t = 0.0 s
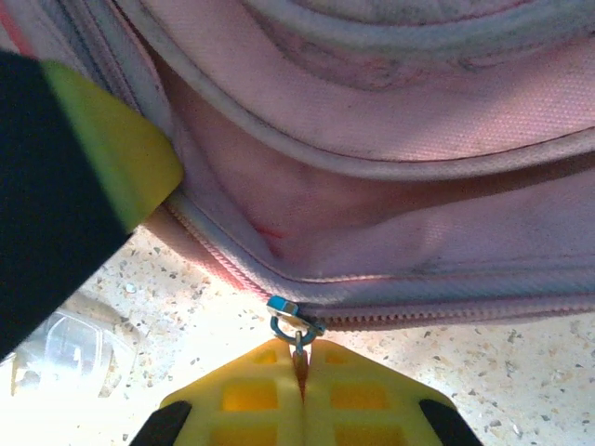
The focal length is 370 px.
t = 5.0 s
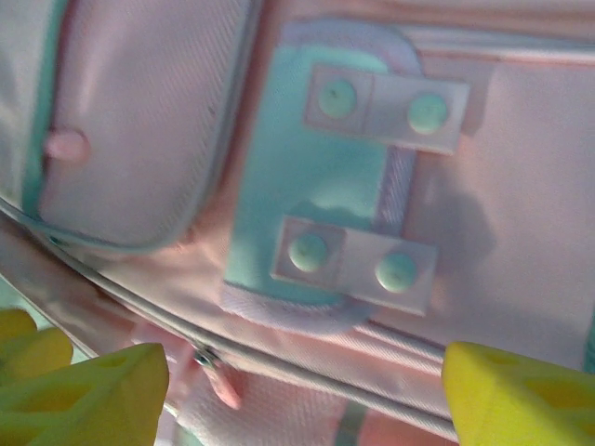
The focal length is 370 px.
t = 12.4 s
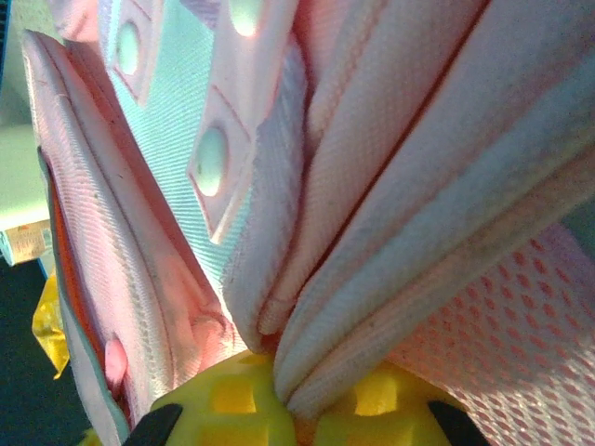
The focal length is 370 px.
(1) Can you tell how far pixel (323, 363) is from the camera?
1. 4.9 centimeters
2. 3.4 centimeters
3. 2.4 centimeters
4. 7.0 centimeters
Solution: 4.
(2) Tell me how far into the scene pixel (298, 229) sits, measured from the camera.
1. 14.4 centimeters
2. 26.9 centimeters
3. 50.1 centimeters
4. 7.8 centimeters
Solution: 4.
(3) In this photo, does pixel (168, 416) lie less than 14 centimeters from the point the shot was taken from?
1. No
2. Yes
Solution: 2.
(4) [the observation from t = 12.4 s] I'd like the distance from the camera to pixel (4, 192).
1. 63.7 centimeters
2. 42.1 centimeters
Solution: 2.
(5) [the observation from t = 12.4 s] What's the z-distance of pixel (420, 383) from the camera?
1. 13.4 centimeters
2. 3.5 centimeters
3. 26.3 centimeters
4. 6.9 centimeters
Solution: 4.
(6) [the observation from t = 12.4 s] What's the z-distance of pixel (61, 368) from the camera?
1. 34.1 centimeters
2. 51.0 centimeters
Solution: 2.
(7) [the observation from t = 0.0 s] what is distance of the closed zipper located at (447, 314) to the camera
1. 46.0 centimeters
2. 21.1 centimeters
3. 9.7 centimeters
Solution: 3.
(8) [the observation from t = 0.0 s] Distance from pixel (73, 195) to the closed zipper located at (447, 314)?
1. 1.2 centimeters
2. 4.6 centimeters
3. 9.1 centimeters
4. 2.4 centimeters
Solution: 3.
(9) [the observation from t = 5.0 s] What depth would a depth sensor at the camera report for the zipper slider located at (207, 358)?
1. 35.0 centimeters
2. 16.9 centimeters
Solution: 2.
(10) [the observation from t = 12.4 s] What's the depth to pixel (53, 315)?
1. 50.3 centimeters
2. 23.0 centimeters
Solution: 1.
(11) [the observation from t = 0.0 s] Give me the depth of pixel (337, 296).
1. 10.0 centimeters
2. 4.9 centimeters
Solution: 1.
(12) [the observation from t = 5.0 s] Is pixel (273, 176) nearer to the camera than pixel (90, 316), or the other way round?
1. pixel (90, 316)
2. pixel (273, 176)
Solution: 2.
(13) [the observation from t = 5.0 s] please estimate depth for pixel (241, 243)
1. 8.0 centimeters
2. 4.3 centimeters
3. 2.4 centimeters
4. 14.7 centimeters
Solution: 4.
